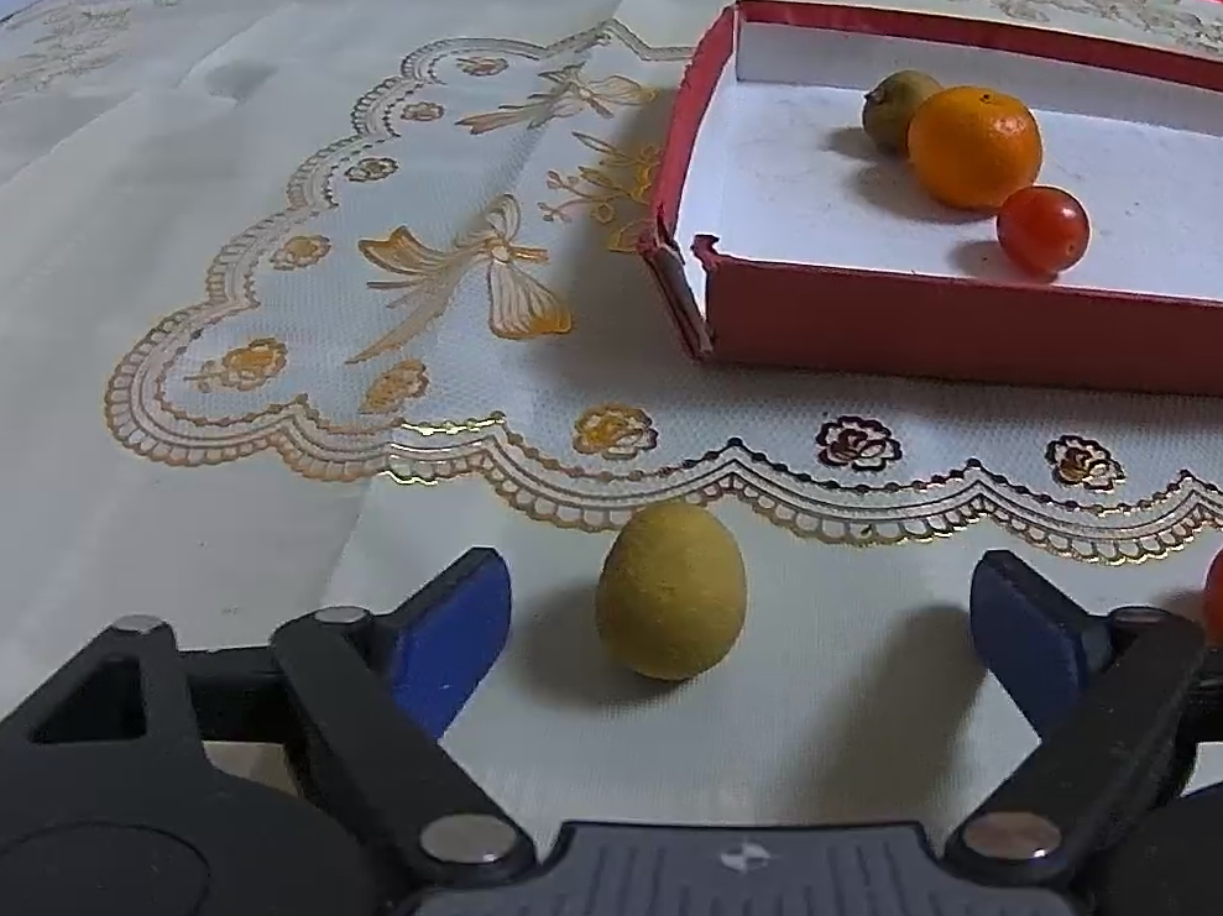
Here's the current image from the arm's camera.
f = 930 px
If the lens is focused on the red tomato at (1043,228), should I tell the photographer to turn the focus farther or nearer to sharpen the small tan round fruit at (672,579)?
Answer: Nearer
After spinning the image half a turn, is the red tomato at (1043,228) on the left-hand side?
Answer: Yes
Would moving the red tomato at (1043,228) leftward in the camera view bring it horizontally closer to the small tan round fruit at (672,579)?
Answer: Yes
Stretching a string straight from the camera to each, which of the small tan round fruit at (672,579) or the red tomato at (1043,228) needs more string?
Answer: The red tomato
